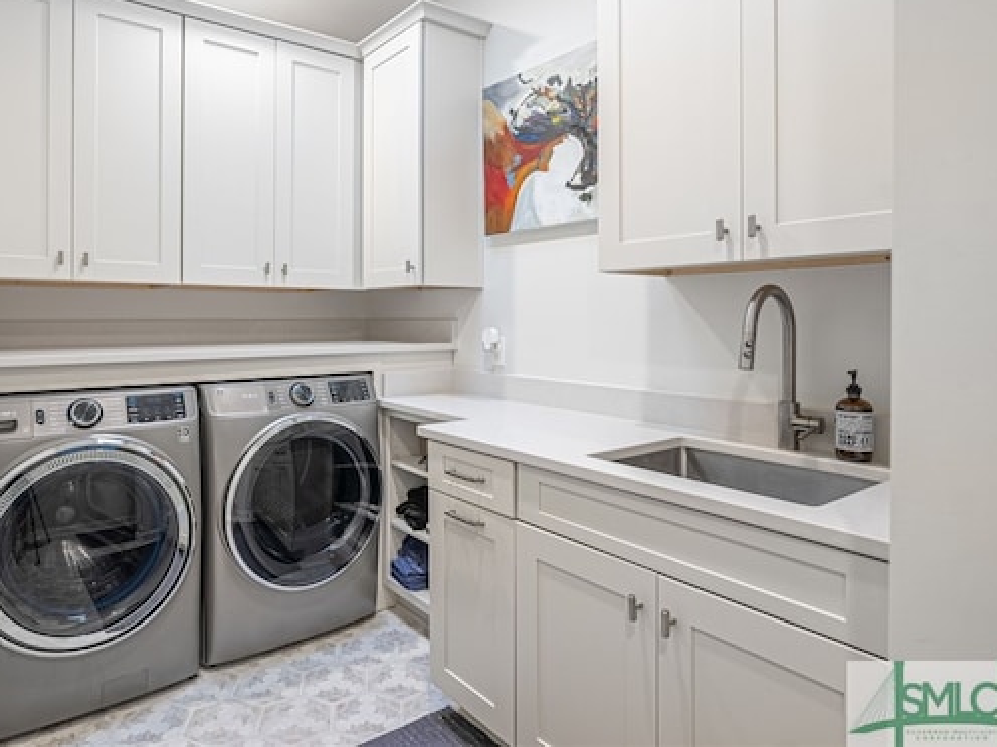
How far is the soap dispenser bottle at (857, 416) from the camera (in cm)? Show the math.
Edge pixels: (855, 369), (854, 461)
Physical span ~ 21.5 cm
Span in the image = sqrt((855 - 854)**2 + (461 - 369)**2) = 92 px
Focal length ~ 630 px
Depth = focal length * physical span / span in the image = 630 * 21.5 / 92 = 147.2 cm
